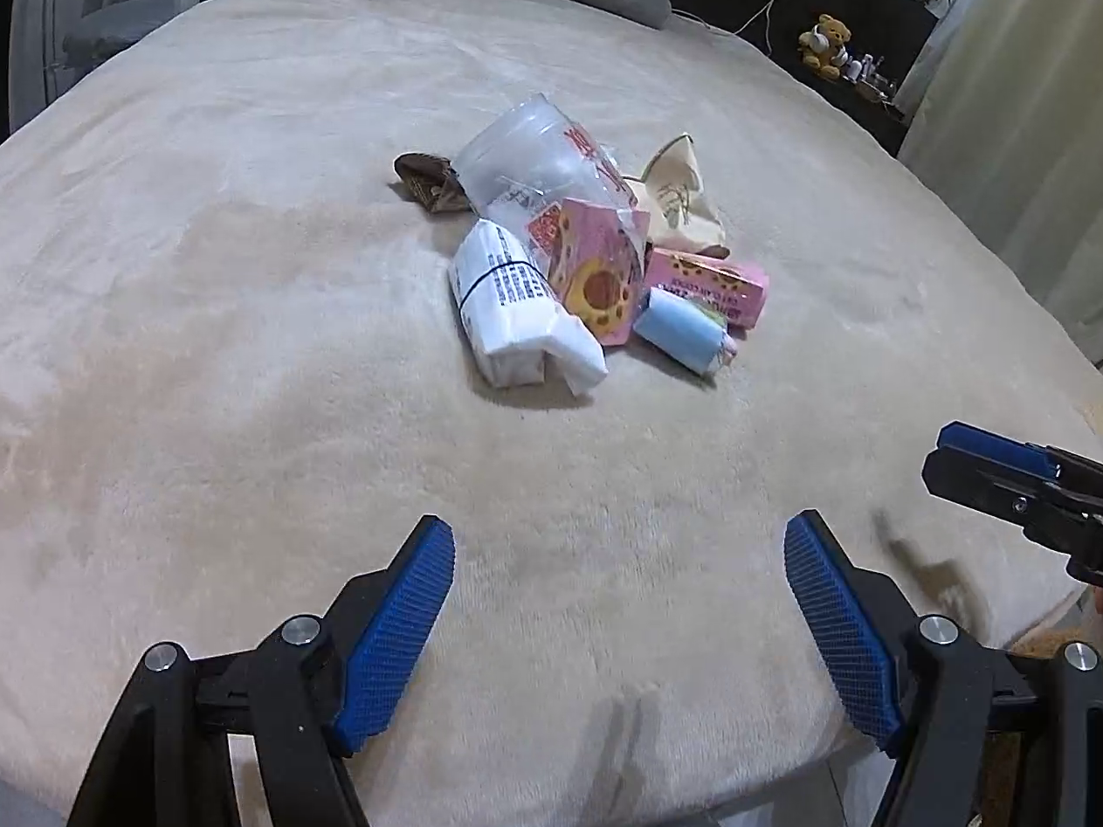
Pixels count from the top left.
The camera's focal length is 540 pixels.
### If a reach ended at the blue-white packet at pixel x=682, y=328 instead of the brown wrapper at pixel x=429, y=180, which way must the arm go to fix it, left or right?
Left.

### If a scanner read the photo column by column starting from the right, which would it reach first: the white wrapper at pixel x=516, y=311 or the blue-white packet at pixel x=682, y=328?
The blue-white packet.

